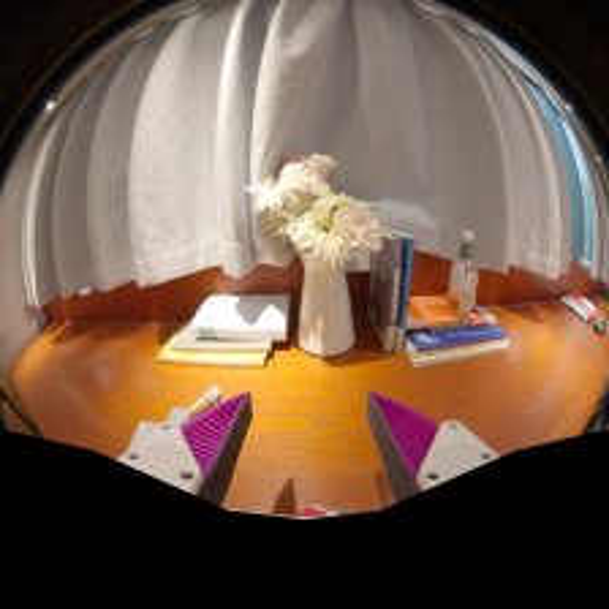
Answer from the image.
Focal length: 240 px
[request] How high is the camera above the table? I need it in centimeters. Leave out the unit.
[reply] 30.3
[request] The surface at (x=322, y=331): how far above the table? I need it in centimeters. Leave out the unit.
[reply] 5.7
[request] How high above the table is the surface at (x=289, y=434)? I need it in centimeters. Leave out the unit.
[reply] 0.0
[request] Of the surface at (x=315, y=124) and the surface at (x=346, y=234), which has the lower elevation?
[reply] surface at (x=346, y=234)
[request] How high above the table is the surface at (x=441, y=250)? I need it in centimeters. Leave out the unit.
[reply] 18.3
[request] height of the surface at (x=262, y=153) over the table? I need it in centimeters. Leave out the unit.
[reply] 40.7
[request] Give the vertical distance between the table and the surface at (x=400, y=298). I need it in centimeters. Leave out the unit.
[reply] 12.1
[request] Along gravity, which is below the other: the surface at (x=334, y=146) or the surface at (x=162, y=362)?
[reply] surface at (x=162, y=362)
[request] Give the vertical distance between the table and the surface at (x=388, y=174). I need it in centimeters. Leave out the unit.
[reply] 37.5
